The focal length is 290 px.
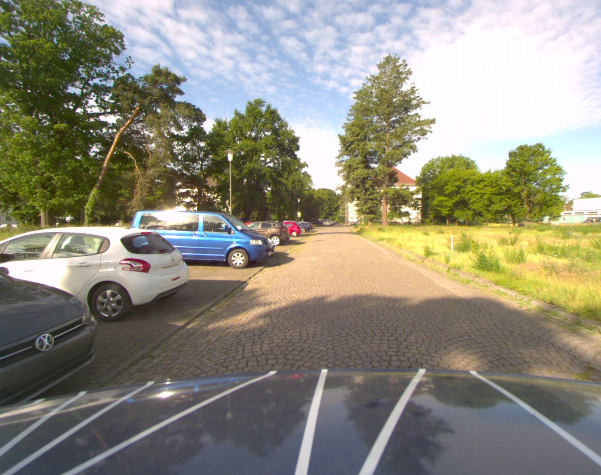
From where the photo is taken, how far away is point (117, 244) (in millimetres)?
5081

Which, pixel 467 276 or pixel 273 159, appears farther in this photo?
pixel 273 159

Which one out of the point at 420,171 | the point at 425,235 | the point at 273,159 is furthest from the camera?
the point at 420,171

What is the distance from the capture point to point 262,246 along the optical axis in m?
10.2

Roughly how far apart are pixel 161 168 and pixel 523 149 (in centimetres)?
4622

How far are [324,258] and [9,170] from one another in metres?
36.7

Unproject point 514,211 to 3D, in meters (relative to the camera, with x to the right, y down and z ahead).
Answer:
(29.93, -3.51, 37.76)

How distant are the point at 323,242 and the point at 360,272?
12.2 m

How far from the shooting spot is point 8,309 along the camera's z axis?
3074 mm

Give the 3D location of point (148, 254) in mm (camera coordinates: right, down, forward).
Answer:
(-2873, 314, 5856)

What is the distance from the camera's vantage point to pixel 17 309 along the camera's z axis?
3.12 m

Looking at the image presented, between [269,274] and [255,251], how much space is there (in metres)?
0.94

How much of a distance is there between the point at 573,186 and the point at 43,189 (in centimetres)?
6197

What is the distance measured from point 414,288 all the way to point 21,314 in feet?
22.6

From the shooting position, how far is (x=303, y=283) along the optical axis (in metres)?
7.83

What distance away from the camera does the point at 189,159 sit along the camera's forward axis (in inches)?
2049

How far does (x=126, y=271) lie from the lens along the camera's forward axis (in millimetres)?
4876

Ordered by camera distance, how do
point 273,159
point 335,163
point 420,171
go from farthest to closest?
point 420,171
point 273,159
point 335,163

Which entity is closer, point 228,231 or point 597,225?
point 228,231

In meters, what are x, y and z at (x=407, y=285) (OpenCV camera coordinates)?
(2.80, 1.25, 7.32)

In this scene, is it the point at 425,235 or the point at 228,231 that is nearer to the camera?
the point at 228,231

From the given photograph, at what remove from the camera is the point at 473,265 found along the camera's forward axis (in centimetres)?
751

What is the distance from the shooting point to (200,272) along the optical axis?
990cm
